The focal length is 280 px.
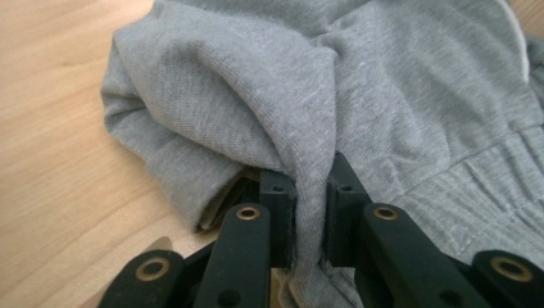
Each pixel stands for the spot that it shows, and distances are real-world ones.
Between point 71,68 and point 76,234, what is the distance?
10.0 cm

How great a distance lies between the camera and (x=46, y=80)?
153 millimetres

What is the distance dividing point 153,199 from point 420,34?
180 millimetres

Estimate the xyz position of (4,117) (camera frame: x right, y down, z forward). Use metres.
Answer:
(-0.134, -0.018, 0.138)

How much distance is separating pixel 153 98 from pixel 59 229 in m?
0.071

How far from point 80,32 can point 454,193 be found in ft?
0.807

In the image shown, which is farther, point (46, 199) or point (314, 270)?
point (46, 199)

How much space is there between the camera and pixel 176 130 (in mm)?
100

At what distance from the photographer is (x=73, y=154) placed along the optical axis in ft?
0.435

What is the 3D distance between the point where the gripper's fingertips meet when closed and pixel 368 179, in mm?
37

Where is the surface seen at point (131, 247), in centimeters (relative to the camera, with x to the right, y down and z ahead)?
(-5.9, 3.9, 11.5)

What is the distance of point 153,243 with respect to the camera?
11.7cm

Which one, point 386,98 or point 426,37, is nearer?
point 386,98

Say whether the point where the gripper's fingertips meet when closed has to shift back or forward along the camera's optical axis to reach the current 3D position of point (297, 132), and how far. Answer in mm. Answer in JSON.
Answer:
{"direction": "back", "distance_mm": 23}

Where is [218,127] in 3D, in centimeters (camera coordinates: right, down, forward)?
(-1.8, -0.9, 9.5)

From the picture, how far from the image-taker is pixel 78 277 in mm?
107

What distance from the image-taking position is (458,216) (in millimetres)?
147

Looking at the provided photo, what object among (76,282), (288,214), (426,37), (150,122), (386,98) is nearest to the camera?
(288,214)

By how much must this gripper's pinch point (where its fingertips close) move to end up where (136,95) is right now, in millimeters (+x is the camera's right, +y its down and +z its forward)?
(-70, -33, 9)

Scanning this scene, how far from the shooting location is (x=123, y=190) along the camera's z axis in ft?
0.415

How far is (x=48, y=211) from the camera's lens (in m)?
0.118

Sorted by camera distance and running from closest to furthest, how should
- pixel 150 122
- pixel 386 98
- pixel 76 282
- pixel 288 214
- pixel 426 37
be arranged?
pixel 288 214
pixel 76 282
pixel 150 122
pixel 386 98
pixel 426 37

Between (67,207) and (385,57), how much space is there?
0.183 m

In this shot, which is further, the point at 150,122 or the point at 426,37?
the point at 426,37

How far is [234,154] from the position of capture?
95mm

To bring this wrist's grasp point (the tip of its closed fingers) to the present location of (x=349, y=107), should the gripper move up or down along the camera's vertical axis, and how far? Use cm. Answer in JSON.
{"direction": "up", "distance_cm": 3.0}

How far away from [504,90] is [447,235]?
0.386 ft
